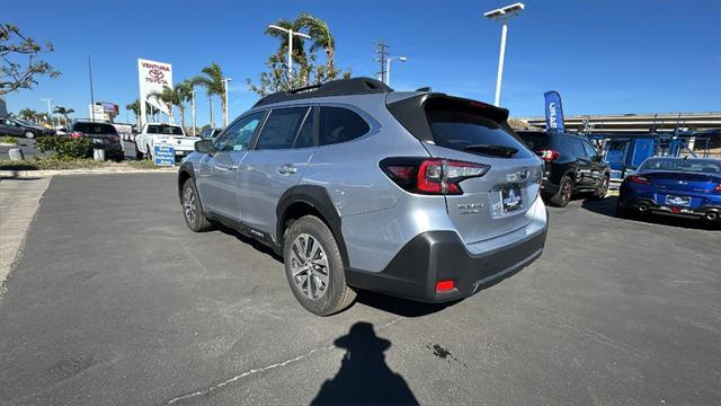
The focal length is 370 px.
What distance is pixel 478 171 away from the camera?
2438 mm

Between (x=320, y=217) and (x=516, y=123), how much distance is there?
59.1 meters

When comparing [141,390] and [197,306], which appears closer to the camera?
[141,390]

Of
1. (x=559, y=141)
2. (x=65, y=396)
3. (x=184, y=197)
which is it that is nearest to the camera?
(x=65, y=396)

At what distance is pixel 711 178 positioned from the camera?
20.6ft

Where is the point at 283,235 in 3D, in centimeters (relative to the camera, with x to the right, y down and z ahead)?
(-69, 29, 336)

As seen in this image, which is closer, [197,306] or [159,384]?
[159,384]

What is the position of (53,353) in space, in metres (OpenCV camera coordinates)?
(-2.01, 0.98, 2.44)

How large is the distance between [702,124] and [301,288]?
3481 inches

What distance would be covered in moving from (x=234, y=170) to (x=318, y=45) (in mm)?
18349

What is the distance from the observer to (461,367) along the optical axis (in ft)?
8.11

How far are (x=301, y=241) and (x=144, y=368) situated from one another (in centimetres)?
135

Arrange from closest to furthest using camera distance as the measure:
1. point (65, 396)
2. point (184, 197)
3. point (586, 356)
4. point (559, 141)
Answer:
point (65, 396)
point (586, 356)
point (184, 197)
point (559, 141)

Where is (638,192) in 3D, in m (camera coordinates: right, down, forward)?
(5.22, -0.20, 7.03)

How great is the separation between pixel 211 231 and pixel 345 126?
350cm

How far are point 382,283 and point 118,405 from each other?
1622 millimetres

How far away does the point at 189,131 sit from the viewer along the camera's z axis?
53062 mm

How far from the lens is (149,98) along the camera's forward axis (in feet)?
139

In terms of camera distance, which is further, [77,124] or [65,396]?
[77,124]

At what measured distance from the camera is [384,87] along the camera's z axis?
3.21 m

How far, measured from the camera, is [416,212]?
2277 millimetres

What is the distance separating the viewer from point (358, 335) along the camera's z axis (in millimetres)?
2811

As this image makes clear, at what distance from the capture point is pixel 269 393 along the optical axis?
216 cm
